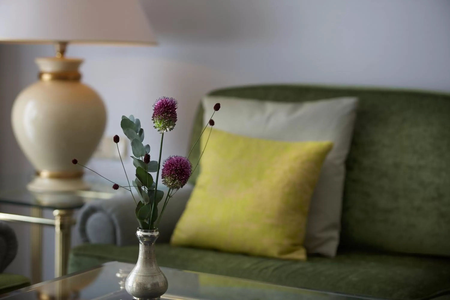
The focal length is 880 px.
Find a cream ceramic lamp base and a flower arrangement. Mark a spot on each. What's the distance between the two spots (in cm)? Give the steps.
Cream ceramic lamp base: at (58, 124), depth ≈ 249.5 cm
Flower arrangement: at (146, 167), depth ≈ 162.0 cm
Offset across the image ≈ 34.5 cm
Depth offset = 249.5 − 162.0 = 87.5 cm
Distance = √(offset across the image² + depth offset²) = √(34.5² + 87.5²) = 94.1 cm
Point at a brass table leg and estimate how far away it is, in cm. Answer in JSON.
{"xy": [36, 247], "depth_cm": 291.0}
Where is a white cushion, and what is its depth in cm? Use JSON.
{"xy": [299, 130], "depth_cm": 232.1}
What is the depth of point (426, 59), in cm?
250.1
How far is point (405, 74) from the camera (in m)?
2.529
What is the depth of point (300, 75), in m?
2.665
